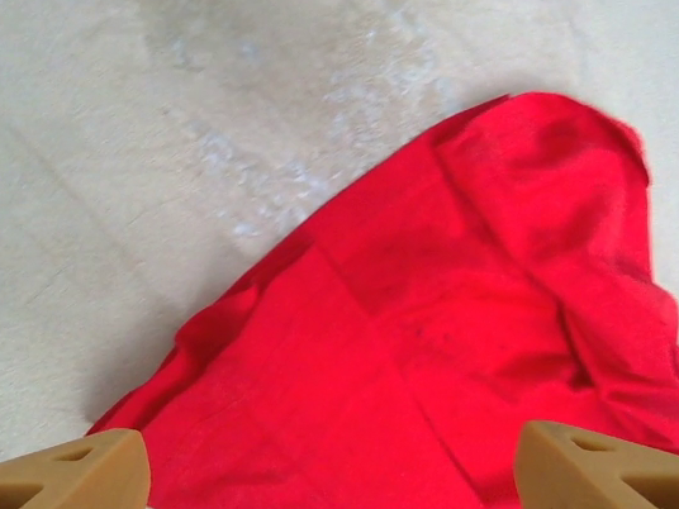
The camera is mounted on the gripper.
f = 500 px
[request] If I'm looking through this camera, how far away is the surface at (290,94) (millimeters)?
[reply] 185 millimeters or so.
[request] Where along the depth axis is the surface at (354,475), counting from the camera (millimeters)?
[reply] That's 191 millimeters.
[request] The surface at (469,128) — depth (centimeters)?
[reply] About 21.3 centimeters from the camera.
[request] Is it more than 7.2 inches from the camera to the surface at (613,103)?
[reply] Yes
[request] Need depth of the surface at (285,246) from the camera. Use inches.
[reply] Its depth is about 7.2 inches.
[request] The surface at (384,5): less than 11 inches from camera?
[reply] Yes
